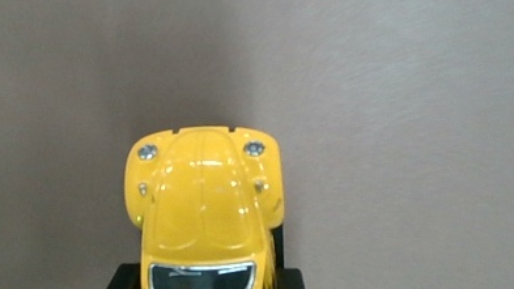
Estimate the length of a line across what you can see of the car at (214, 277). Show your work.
Physical size: about 3.9 cm
Opposite edges: (140, 279), (277, 277)
Size in the image = sqrt((277 - 140)^2 + (279 - 277)^2) = 137 px
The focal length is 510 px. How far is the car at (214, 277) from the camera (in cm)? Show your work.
Distance = focal length * physical size / size in the image = 510 * 3.9 / 137 = 14.5 cm
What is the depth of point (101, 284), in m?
0.208
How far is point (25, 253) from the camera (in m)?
0.207
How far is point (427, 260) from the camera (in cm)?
20.5
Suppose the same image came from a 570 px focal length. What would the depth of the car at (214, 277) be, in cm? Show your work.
Distance = focal length * physical size / size in the image = 570 * 3.9 / 137 = 16.2 cm
